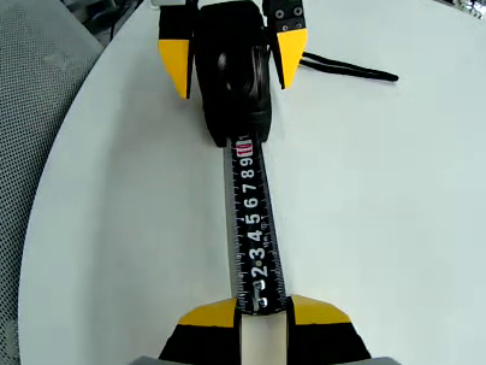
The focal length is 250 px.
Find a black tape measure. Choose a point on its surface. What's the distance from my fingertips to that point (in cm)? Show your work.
Where the fingertips would meet: pixel (274, 295), depth ≈ 12.5 cm
Black tape measure: pixel (260, 290), depth ≈ 11.6 cm
Ahead = object depth − fingertip depth = 11.6 − 12.5 = -0.9 cm
Right of the fingertips ≈ -0.7 cm
Down from the fingertips ≈ -0.7 cm
Distance = √(ahead² + right² + down²) = √((-0.9)² + (-0.7)² + (-0.7)²) = 1.3 cm
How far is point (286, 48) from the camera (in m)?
0.15
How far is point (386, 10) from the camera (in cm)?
34.7
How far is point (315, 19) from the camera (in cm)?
29.5
